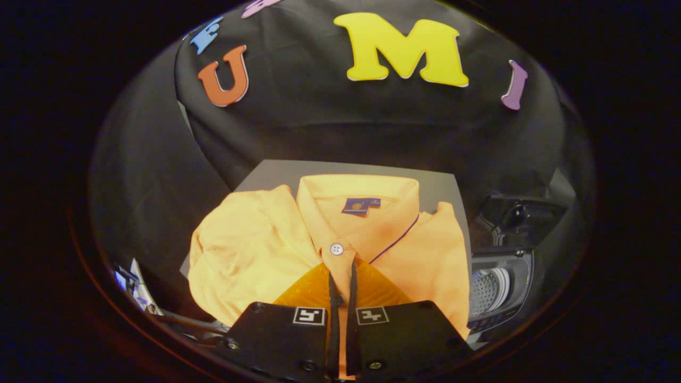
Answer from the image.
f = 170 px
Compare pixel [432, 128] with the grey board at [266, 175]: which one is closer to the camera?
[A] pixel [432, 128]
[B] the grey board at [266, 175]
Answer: [B]
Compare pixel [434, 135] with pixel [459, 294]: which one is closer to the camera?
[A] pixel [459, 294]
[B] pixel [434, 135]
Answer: [A]
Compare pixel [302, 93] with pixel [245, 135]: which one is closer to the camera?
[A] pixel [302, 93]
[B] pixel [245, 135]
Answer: [A]
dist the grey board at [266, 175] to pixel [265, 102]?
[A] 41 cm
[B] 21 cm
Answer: [A]
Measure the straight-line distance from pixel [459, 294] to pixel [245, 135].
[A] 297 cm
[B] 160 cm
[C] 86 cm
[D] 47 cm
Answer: [C]
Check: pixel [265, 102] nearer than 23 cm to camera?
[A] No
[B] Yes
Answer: [A]
